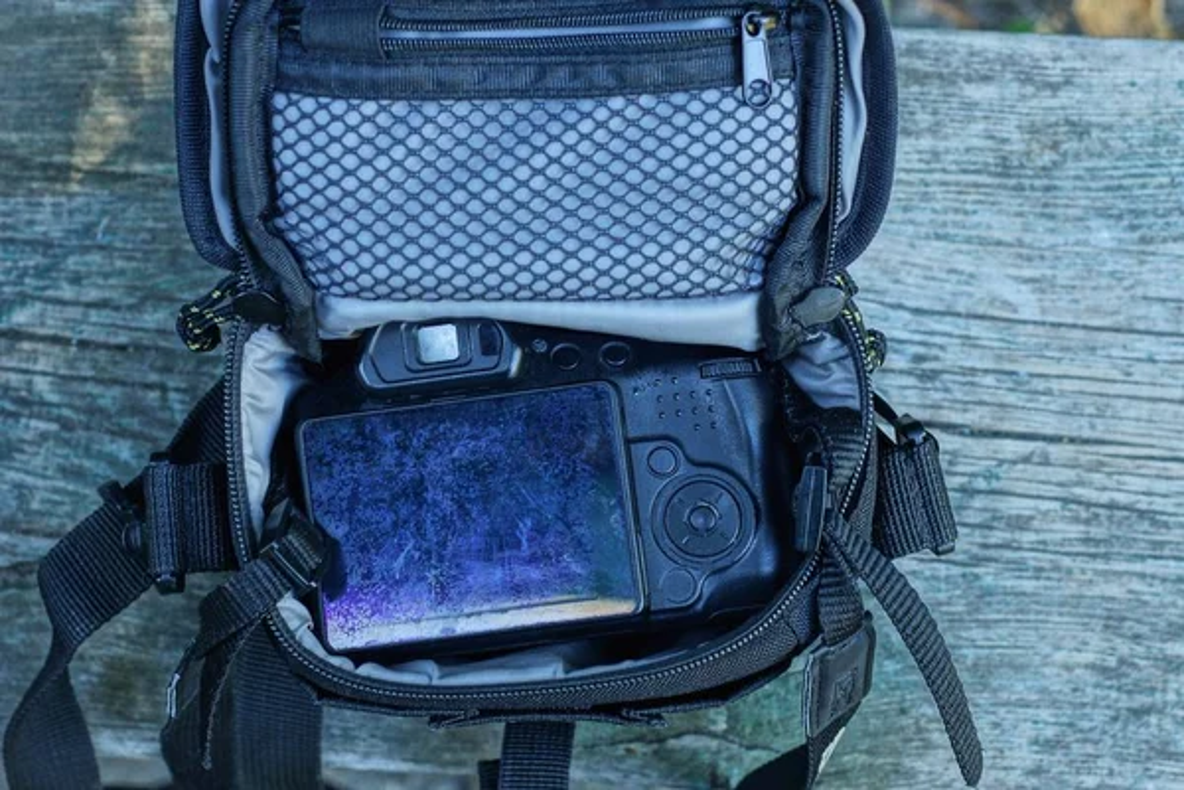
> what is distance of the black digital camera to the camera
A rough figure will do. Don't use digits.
fifty centimetres
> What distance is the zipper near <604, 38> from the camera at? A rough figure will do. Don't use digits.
forty-seven centimetres
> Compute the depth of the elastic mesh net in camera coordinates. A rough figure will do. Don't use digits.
forty-seven centimetres
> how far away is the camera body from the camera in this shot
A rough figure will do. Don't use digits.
fifty centimetres
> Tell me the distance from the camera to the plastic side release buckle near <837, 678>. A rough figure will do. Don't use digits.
forty-nine centimetres
